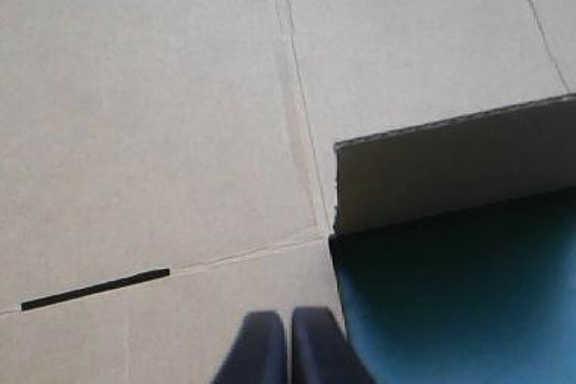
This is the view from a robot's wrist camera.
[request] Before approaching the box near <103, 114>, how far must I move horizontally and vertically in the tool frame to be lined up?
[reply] left: 0.077 m and down: 0.024 m
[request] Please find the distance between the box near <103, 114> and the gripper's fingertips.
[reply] 0.234 m
